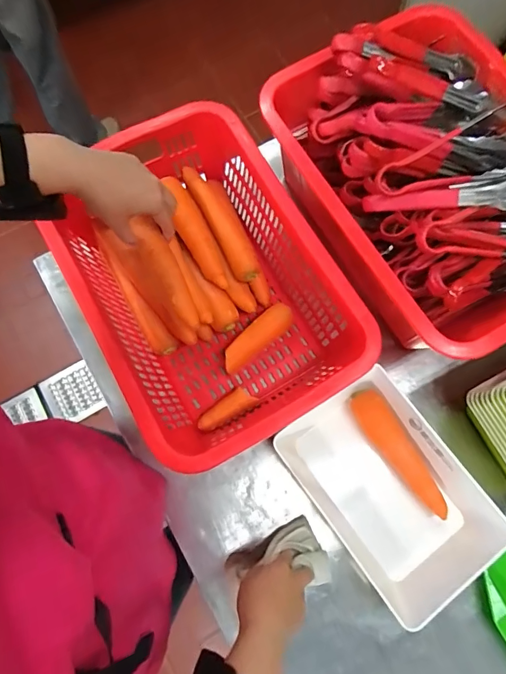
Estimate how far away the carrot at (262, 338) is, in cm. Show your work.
Edge pixels: (224, 364), (291, 310)
Real size ~ 13.5 cm
Size in pixels = sqrt((291 - 224)**2 + (364 - 310)**2) = 86 px
Focal length ~ 400 px
Depth = focal length * real size / size in pixels = 400 * 13.5 / 86 = 62.8 cm
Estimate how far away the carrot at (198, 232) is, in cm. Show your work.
Edge pixels: (165, 177), (224, 289)
Real size ~ 18.9 cm
Size in pixels = sqrt((224 - 165)**2 + (289 - 177)**2) = 127 px
Depth = focal length * real size / size in pixels = 400 * 18.9 / 127 = 59.5 cm
